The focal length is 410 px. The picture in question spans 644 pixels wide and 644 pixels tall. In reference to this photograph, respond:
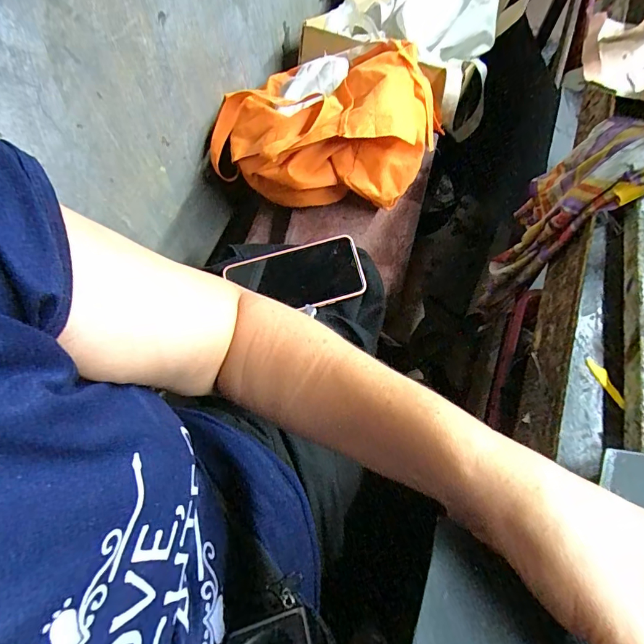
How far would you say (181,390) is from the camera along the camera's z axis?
11.27 inches

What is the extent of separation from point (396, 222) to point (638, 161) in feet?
0.928

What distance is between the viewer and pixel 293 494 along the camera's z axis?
1.253 feet

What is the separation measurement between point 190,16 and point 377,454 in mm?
547

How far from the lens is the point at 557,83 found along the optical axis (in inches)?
44.11

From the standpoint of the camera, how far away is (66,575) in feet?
0.523

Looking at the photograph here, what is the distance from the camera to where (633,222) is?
338 mm

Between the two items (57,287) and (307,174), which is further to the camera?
(307,174)

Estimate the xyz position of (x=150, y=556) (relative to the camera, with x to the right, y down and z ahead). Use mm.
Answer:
(-82, 112, 195)

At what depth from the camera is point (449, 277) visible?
129.3 centimetres

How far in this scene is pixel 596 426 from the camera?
288 millimetres

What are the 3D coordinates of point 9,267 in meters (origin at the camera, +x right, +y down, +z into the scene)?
(-0.112, -0.020, 0.147)

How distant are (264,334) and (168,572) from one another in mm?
141

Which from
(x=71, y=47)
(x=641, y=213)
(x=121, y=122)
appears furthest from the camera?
(x=121, y=122)

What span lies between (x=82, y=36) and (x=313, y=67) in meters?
0.300

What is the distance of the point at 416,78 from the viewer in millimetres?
498

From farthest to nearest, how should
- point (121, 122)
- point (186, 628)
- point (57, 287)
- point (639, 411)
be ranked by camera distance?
1. point (121, 122)
2. point (639, 411)
3. point (186, 628)
4. point (57, 287)

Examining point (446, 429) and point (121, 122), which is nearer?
point (446, 429)

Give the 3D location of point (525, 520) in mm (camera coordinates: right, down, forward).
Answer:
(79, 77, 158)

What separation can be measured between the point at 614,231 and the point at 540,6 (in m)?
1.769

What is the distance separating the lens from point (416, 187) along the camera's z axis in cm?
57.2

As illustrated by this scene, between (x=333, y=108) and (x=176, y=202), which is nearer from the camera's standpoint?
(x=333, y=108)

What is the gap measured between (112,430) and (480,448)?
0.554ft
